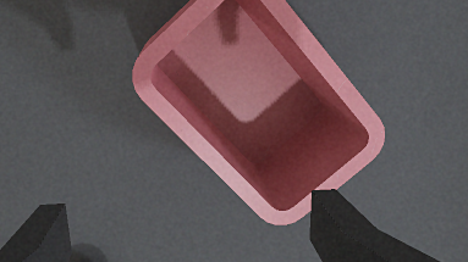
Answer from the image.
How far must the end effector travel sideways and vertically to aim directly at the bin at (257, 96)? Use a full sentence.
The gripper is lined up with the bin once it moves 4 centimeters to the right and 2 centimeters up.
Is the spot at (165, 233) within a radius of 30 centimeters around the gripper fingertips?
yes
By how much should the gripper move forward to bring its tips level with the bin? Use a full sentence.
Counting only the direction the gripper points, the bin is ahead of the jaw tips by 11 centimeters.
